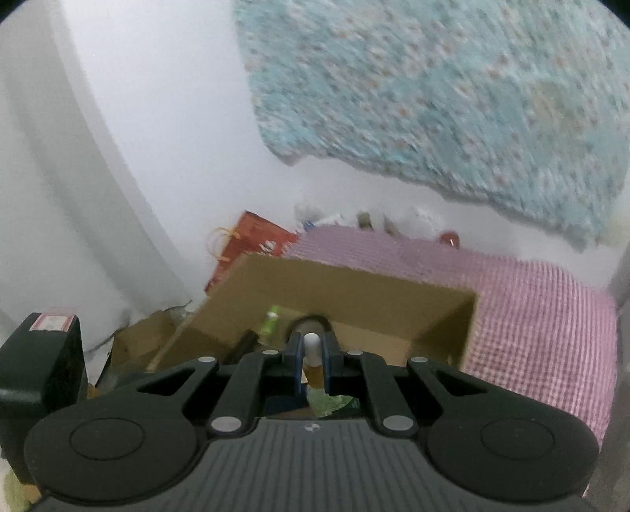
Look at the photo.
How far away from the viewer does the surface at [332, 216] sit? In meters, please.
around 1.201m

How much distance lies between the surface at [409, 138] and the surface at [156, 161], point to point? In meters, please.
around 0.747m

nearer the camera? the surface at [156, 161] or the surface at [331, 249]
the surface at [331, 249]

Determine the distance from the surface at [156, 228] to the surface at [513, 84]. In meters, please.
around 1.114m

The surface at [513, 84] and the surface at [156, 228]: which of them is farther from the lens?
the surface at [156, 228]

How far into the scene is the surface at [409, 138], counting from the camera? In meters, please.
around 0.771m

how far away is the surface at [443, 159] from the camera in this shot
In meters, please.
around 0.748m

